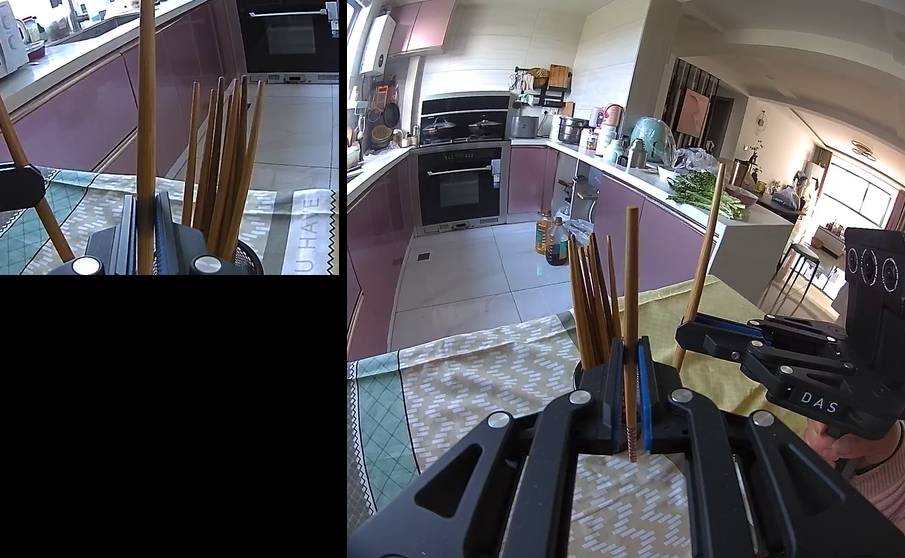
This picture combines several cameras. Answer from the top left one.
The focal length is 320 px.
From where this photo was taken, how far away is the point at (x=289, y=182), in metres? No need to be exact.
Around 1.45 metres.

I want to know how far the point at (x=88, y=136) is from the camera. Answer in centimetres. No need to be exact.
Close to 103 centimetres.

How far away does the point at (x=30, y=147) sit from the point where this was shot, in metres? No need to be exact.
Approximately 0.82 metres.

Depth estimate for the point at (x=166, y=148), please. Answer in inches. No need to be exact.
I'd estimate 60 inches.

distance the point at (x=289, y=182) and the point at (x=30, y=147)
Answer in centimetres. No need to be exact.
Just about 116 centimetres.

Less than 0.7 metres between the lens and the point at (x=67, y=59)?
No.

